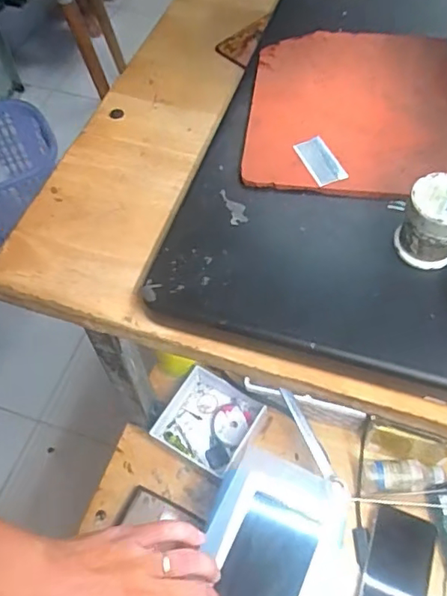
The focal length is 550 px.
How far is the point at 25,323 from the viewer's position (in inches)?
61.31

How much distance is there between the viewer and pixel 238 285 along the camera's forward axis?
30.7 centimetres

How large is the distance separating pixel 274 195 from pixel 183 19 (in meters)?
0.234

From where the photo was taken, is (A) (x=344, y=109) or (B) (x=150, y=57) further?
(B) (x=150, y=57)

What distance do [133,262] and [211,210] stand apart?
5.8 cm

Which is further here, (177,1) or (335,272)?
(177,1)

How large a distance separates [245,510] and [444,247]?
0.331 m

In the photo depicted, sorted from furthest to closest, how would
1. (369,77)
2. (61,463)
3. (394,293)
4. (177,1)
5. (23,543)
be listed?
(61,463), (177,1), (23,543), (369,77), (394,293)

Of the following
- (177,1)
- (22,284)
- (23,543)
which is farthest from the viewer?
(177,1)

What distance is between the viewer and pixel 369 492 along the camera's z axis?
635 mm

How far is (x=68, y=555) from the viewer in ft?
1.407

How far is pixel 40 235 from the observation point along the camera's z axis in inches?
13.97

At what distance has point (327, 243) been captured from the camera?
31.7 centimetres

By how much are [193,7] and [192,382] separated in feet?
1.409

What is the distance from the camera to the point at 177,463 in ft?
2.214

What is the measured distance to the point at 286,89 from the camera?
0.381 metres

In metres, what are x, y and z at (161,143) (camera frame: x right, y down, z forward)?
(-0.045, -0.111, 0.393)

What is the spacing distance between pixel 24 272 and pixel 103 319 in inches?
2.43

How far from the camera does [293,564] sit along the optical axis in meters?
0.490

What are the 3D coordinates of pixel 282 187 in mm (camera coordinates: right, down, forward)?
(36, -68, 334)

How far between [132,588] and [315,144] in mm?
348

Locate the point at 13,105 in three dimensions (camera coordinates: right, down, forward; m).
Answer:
(-0.584, -0.534, 1.527)
